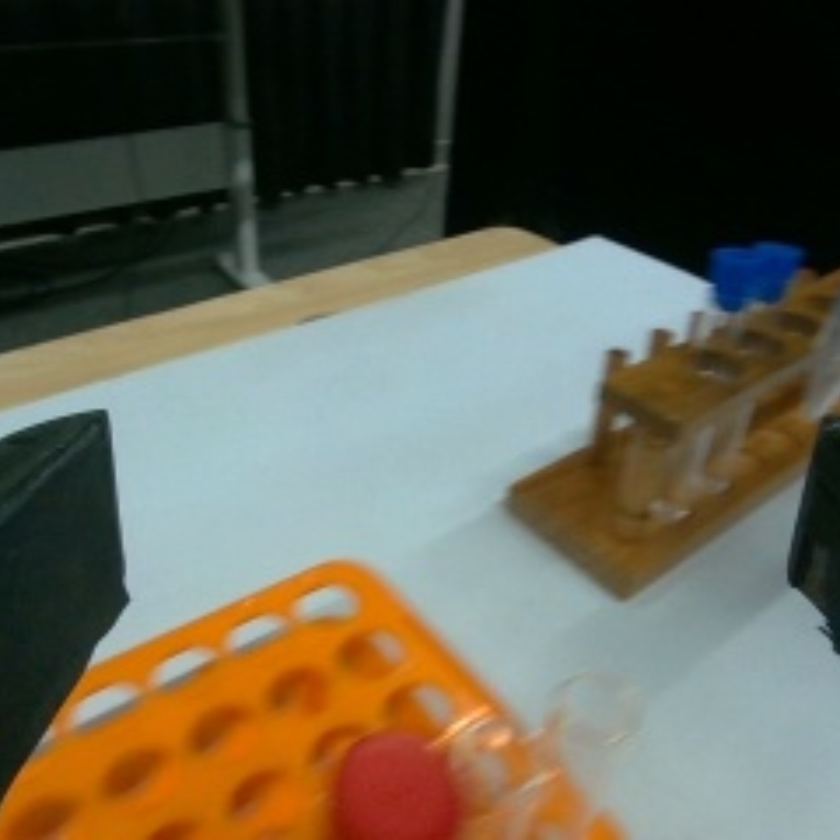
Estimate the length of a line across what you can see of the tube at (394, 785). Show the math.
Real size ≈ 1.7 cm
Edges: (337, 785), (456, 785)
Size in the image = 456 - 337 = 119 px
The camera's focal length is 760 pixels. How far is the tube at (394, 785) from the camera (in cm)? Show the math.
Depth = focal length · real size / size in the image = 760 · 1.7 / 119 = 10.9 cm
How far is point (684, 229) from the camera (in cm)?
118.2
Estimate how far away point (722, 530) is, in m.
0.33
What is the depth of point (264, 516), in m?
0.33
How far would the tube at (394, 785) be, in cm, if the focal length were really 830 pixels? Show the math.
Depth = focal length · real size / size in the image = 830 · 1.7 / 119 = 11.9 cm
